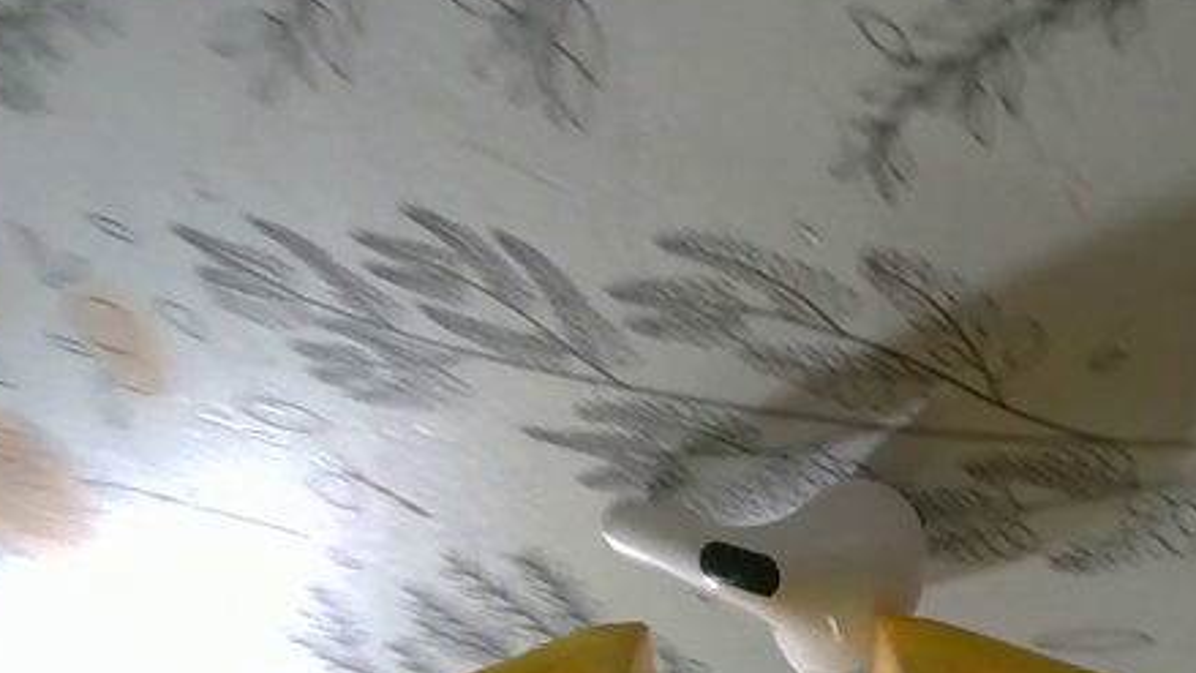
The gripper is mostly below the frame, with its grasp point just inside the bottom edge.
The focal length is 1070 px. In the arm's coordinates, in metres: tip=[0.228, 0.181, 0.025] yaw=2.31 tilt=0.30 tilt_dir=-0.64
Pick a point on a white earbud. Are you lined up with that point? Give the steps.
White earbud: pixel (832, 568)
Going straight down, the gripper lands at: (777, 636)
Error right in the image ≈ 0.004 m
Error up in the image ≈ 0.007 m
Image right, in the arm's axes = (cos(yaw), sin(yaw)) = (cos(2.31), sin(2.31)) = (-0.674, 0.739)
Image up, in the arm's axes = (-sin(yaw), cos(yaw)) = (-0.739, -0.674)
Move = error right * image right + error up * image up = 0.004 * (-0.674, 0.739) + 0.007 * (-0.739, -0.674) = (-0.008, -0.002) m
New position = tip + move = (0.228, 0.181) + (-0.008, -0.002) = (0.220, 0.179) m
Length of the move = sqrt((-0.008)^2 + (-0.002)^2) = 0.008 m
Lined up (within 0.02 m)? 0.008 < 0.02, so yes
